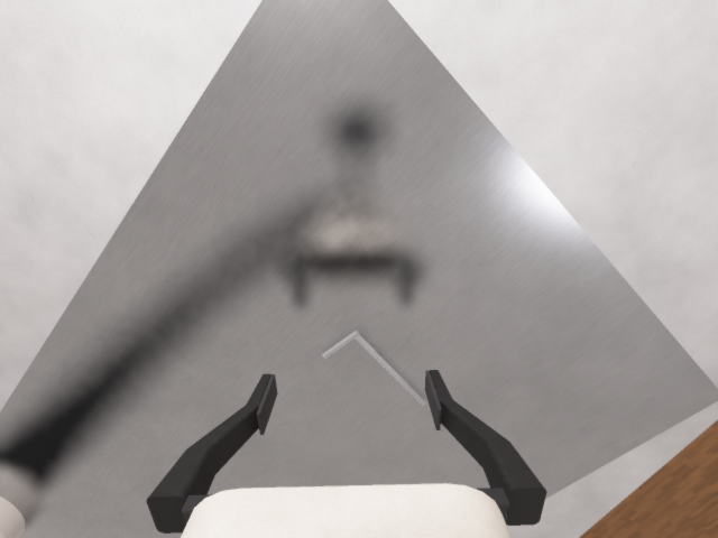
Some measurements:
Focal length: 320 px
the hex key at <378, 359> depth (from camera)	23 cm
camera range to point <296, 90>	17 cm
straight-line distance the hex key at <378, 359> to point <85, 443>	26 cm
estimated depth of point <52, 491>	29 cm
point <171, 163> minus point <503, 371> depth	-6 cm
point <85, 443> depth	26 cm
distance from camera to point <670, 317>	22 cm
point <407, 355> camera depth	23 cm
